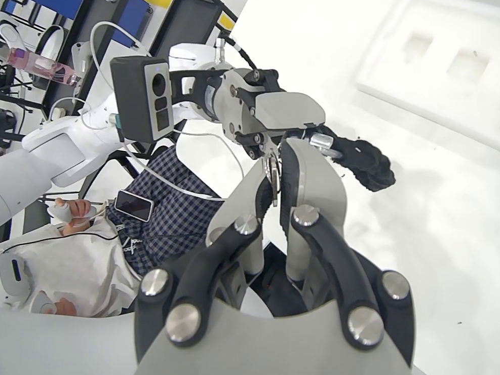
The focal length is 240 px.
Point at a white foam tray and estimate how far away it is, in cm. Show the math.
Location: (495, 74)
Edge pixels: (446, 126), (497, 8)
Size in pixels = sqrt((497 - 446)^2 + (126 - 8)^2) = 129 px
True size ≈ 21.0 cm
Distance from the camera = focal length * true size / size in pixels = 240 * 21.0 / 129 = 39.1 cm
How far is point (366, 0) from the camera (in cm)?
50.1
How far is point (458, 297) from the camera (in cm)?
37.0
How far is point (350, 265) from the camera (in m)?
0.070
